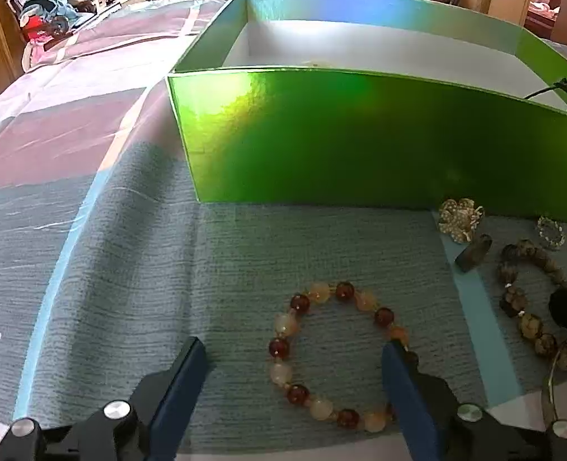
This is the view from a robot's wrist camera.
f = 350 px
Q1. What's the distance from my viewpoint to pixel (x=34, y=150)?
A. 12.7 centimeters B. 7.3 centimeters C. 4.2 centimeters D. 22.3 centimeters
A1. D

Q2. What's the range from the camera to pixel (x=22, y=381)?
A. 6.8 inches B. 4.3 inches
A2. B

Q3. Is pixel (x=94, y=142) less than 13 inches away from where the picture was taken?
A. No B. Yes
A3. B

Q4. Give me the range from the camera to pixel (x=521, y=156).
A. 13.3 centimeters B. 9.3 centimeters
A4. A

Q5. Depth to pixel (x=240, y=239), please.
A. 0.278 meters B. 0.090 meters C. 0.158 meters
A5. C

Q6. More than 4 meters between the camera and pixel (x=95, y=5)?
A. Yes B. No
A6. B

